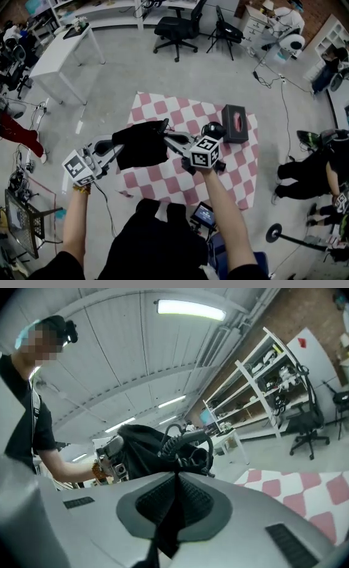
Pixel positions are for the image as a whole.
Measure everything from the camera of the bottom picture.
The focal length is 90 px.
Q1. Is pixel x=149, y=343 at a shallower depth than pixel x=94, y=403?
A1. yes

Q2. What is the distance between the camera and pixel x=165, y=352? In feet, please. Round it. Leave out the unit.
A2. 6

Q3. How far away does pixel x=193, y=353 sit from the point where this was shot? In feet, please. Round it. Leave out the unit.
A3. 7

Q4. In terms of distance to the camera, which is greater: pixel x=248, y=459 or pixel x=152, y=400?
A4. pixel x=152, y=400

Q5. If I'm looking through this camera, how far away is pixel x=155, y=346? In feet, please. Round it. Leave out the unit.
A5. 5

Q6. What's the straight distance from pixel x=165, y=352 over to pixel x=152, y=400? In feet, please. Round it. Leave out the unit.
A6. 7

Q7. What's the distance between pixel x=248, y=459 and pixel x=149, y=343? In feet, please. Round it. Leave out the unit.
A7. 10

